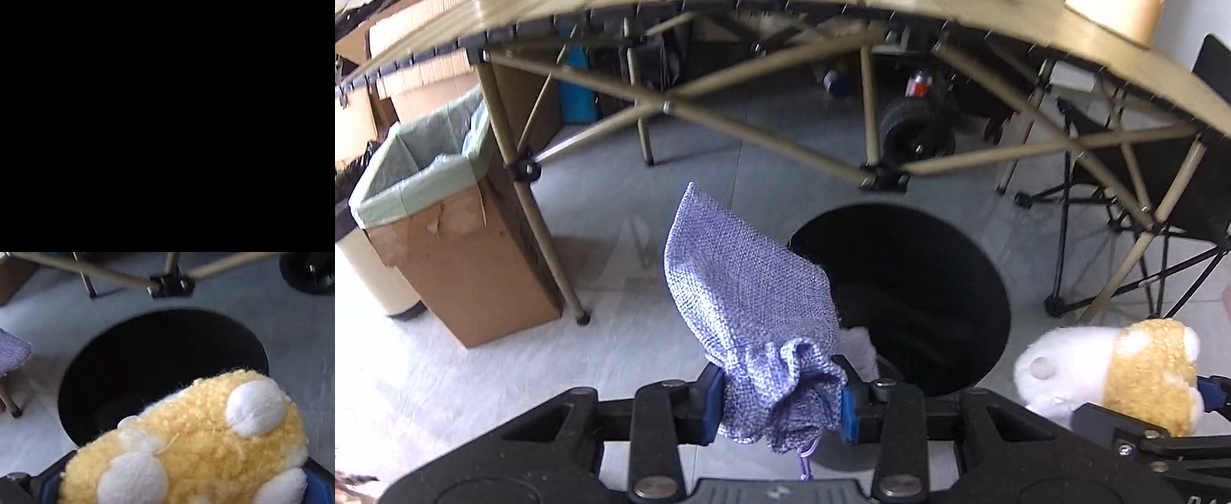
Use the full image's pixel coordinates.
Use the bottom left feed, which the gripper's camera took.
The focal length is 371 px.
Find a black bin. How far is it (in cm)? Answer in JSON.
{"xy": [156, 358], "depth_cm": 48.9}
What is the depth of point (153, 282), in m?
0.41
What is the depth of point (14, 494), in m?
0.08
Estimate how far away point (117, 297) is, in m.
1.00
